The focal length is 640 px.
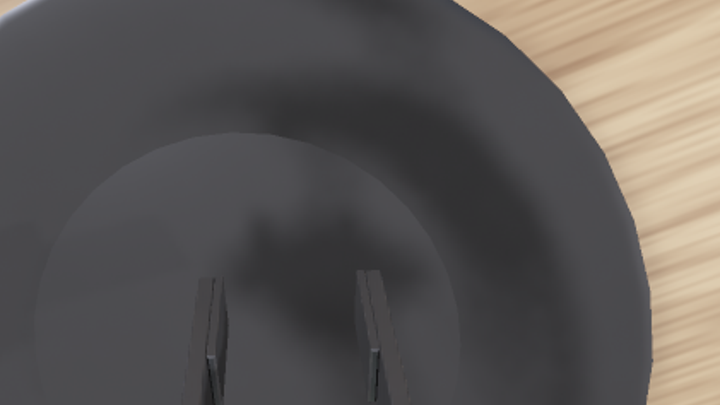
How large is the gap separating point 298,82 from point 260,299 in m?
0.067

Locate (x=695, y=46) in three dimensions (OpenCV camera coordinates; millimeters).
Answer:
(94, -44, 196)

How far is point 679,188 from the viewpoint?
201 mm

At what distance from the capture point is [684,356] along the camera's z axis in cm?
20.8

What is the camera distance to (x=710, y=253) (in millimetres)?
204

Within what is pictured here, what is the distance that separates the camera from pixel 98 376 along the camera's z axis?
0.196m

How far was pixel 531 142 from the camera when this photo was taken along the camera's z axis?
0.594 ft

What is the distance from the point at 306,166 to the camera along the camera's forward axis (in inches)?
7.50

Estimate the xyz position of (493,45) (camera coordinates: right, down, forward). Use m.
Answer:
(0.034, -0.041, 0.174)

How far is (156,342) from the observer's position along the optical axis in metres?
0.195

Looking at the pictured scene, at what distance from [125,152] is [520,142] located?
11.3cm

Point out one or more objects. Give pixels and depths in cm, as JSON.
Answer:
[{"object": "plate", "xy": [276, 192], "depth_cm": 19.1}]

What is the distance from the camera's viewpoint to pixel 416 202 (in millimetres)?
193
